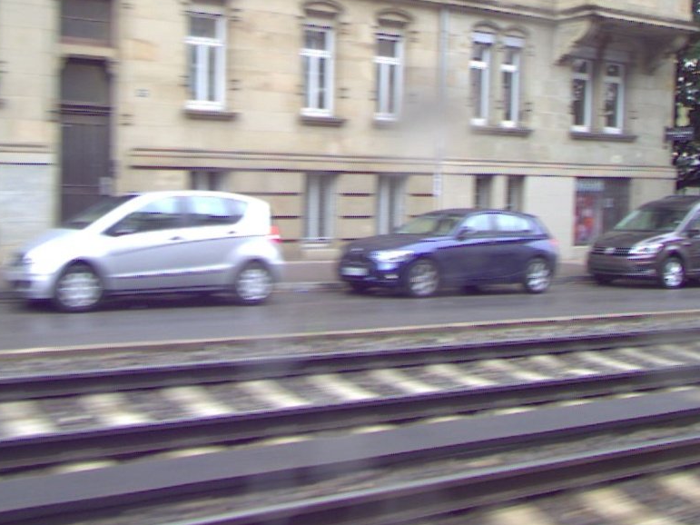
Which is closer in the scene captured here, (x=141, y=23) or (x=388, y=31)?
(x=141, y=23)

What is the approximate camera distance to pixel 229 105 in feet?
57.5

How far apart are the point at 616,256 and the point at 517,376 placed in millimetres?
11005

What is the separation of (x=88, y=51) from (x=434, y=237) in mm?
7064

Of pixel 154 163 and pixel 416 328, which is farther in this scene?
pixel 154 163

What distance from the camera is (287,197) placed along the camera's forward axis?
60.4 ft

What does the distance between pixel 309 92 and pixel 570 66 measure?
26.5 ft

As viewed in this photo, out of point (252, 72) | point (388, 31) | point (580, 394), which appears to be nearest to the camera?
point (580, 394)

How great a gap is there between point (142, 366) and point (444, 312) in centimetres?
540

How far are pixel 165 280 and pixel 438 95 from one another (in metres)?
10.6

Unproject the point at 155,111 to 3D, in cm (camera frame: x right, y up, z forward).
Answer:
(-369, 275, 1653)

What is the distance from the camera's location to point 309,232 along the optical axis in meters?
19.1

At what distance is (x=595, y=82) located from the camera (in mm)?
23831

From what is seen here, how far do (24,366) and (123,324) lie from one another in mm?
2844

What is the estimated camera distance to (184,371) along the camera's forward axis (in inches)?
275

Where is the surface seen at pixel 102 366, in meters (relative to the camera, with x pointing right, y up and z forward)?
(-1.90, -0.77, 6.74)

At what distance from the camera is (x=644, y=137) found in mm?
25074

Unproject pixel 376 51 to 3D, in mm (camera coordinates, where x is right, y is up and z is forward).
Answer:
(563, 4539, 19966)

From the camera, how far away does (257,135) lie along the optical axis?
58.9 feet

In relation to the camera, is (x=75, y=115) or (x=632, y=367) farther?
(x=75, y=115)

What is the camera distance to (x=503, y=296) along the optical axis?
46.8 feet

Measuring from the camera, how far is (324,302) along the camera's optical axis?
1254cm

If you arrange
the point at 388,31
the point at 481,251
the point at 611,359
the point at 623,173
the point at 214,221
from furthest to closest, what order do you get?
the point at 623,173
the point at 388,31
the point at 481,251
the point at 214,221
the point at 611,359
